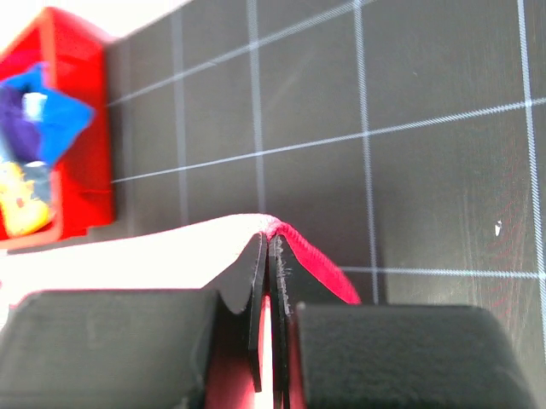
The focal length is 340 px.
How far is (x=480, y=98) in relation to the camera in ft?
0.728

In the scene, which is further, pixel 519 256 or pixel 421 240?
pixel 421 240

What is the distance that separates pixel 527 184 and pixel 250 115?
0.232m

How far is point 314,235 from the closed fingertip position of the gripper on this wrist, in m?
0.146

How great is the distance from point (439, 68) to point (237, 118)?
0.186 metres

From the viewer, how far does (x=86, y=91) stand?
43.8 centimetres

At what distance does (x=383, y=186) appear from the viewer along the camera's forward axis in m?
0.258

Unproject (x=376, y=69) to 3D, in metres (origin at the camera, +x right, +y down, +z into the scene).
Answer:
(0.080, -0.106, 0.260)

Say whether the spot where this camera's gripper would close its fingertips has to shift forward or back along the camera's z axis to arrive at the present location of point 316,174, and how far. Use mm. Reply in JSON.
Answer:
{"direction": "forward", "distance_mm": 139}

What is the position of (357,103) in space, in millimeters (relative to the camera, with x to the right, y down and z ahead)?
(67, -81, 269)

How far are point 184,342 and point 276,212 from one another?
0.902 feet

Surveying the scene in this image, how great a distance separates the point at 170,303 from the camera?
3.5 cm

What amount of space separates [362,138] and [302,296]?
0.210 metres

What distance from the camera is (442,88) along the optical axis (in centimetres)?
23.5

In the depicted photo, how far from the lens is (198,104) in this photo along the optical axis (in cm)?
36.8

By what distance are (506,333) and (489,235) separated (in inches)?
8.72

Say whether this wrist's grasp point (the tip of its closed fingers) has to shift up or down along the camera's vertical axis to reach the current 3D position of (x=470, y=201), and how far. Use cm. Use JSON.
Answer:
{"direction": "up", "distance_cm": 2.0}

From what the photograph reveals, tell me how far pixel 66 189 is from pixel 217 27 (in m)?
0.257

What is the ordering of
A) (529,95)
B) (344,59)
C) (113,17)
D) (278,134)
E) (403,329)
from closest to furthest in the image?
1. (403,329)
2. (529,95)
3. (344,59)
4. (278,134)
5. (113,17)

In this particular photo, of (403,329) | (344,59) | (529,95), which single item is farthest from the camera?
(344,59)

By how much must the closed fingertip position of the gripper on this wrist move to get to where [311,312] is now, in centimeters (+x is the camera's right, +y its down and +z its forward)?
(0.7, -0.5, -11.1)

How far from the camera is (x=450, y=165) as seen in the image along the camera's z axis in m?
0.232

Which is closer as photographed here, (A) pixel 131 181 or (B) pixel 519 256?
(B) pixel 519 256

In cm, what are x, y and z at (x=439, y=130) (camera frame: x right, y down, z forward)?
(11.7, -5.2, 23.6)

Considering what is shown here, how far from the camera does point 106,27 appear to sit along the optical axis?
0.444 meters

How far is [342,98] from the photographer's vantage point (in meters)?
0.276

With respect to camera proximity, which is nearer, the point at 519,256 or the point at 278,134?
the point at 519,256
